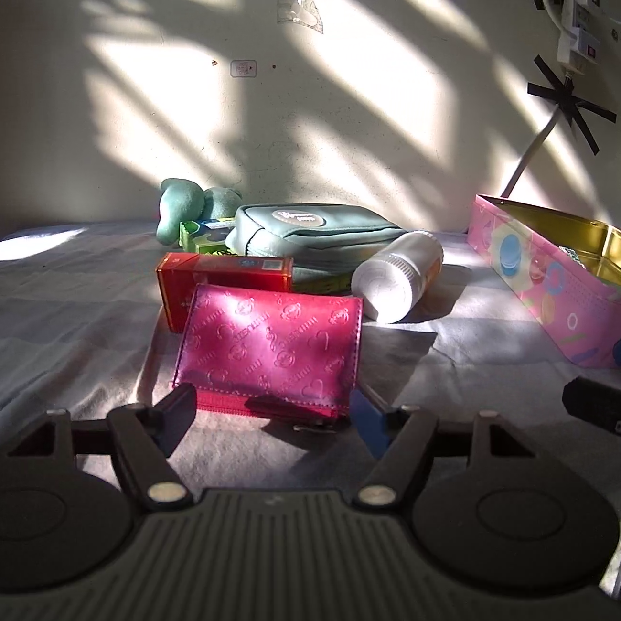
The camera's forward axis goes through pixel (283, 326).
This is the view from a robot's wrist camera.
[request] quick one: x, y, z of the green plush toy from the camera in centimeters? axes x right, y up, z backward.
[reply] -9.6, 11.4, -37.9
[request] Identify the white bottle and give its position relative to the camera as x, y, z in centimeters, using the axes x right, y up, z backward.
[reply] 9.2, 2.1, -24.1
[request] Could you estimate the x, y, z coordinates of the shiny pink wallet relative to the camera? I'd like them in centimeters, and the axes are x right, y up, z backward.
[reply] 0.2, -2.2, -18.8
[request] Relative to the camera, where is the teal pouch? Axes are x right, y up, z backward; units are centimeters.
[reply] 3.5, 6.3, -28.3
